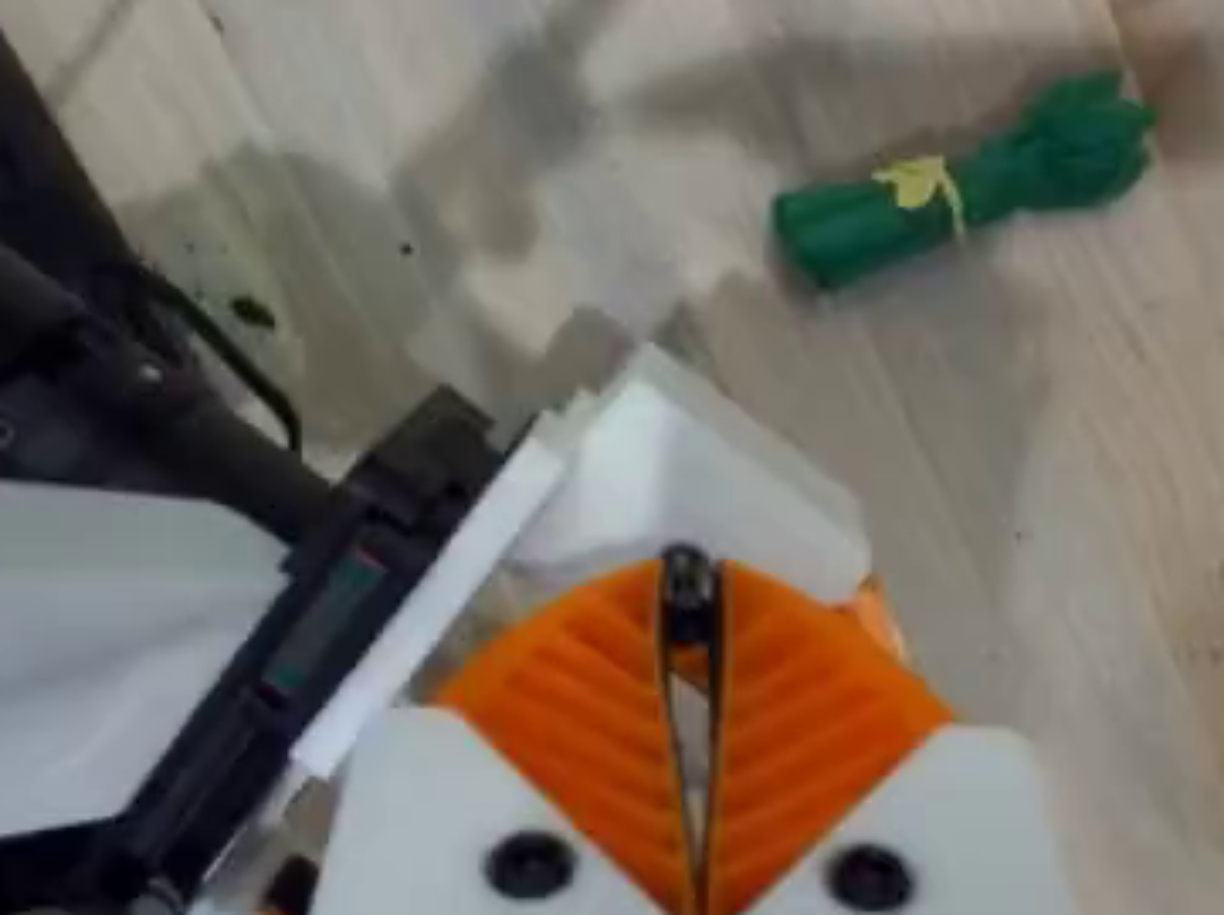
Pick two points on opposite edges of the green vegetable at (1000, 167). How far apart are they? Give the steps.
True span ≈ 10.3 cm
Edges: (778, 242), (1154, 116)
Span in pixels = √((1154 − 778)² + (242 − 116)²) = 397 px
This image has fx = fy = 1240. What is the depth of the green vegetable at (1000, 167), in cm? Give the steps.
Distance = focal length × true span / span in pixels = 1240 × 10.3 / 397 = 32.2 cm
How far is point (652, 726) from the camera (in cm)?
15.8
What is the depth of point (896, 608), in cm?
39.6
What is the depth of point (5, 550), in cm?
15.8
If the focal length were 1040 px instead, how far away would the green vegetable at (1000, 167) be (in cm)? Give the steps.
Distance = focal length × true span / span in pixels = 1040 × 10.3 / 397 = 27.0 cm
